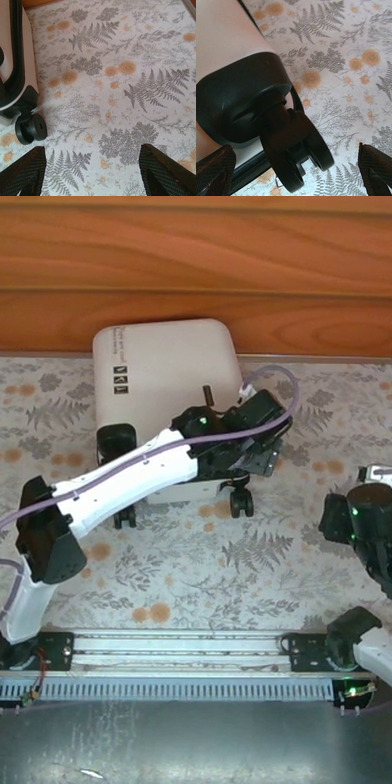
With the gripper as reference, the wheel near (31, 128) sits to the left.
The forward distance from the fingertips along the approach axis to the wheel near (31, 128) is 6.8 inches.
